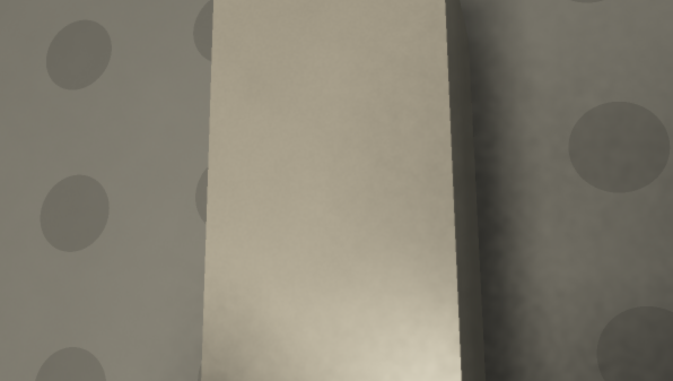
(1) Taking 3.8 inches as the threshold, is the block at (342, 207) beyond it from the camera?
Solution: yes
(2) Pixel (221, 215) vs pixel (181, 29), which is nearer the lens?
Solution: pixel (221, 215)
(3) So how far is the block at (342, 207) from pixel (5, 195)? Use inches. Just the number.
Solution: 6.1
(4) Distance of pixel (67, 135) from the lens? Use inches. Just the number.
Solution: 10.5
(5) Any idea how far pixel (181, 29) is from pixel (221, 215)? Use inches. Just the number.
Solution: 4.4
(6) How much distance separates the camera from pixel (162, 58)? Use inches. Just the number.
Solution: 10.4
